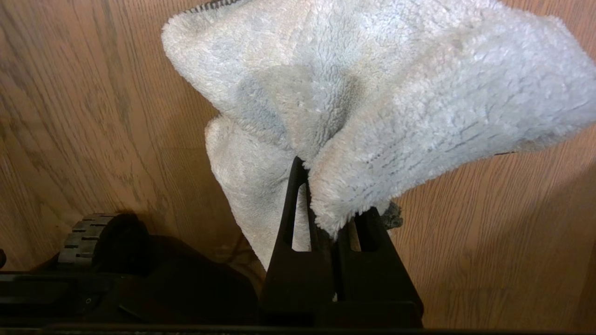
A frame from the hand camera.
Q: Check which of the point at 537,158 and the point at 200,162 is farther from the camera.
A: The point at 200,162, it's more distant.
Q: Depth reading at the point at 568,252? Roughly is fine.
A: That's 46 cm.
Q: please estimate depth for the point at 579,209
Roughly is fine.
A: About 43 cm.
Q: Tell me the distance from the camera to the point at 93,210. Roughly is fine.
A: Somewhere near 54 cm.
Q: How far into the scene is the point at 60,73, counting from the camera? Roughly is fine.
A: Roughly 45 cm from the viewpoint.
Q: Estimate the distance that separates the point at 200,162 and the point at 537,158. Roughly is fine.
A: About 50 cm, straight-line.
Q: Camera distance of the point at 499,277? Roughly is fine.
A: Maybe 49 cm.
